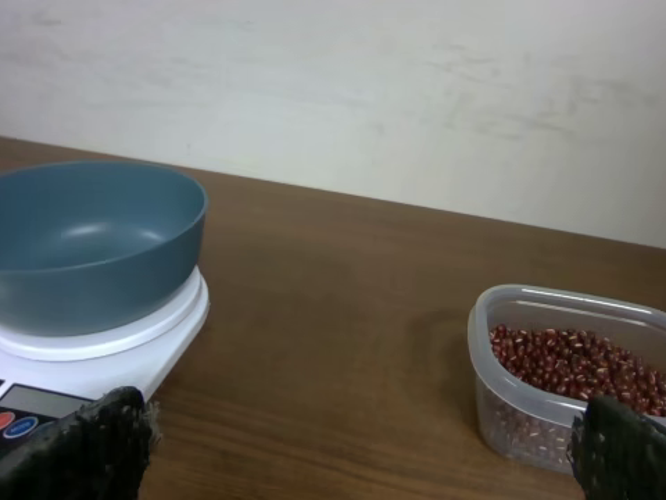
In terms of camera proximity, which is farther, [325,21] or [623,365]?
[325,21]

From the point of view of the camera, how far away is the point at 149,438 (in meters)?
0.102

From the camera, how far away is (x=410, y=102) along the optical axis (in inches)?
22.03

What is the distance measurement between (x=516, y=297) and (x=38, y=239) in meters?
0.372

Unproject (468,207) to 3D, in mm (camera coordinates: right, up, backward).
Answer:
(186, 58, -605)

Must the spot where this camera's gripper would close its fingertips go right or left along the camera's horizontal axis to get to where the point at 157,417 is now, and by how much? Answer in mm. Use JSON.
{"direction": "left", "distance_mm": 119}

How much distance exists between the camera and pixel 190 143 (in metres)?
0.661

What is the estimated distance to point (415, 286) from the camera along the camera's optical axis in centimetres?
44.6

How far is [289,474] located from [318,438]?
0.099 feet

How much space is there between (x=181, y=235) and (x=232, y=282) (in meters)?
0.145

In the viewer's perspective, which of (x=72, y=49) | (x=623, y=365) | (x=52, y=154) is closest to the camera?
(x=623, y=365)

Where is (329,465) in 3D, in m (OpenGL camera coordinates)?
(-0.002, -0.130, -0.273)

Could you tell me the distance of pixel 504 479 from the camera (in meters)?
0.269

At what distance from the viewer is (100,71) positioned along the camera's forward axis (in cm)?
64.2

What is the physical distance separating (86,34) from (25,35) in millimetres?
94

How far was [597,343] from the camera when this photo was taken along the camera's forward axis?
306mm

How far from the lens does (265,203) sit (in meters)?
0.590

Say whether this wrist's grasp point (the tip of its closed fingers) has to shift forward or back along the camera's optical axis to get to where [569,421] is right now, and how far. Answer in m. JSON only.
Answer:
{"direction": "forward", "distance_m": 0.131}

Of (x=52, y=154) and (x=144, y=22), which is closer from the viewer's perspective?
(x=144, y=22)

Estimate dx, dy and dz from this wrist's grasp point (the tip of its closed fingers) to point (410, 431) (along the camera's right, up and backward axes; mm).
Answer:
(44, -86, -203)

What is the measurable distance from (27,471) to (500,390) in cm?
22.6

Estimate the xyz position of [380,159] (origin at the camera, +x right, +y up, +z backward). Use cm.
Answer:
(6.5, 12.2, -60.4)

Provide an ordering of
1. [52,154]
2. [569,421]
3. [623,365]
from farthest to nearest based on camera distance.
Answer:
[52,154]
[623,365]
[569,421]

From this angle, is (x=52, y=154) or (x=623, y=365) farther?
(x=52, y=154)

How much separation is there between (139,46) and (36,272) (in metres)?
0.469

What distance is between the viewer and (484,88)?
0.530 metres

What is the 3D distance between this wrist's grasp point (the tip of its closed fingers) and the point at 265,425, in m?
0.222
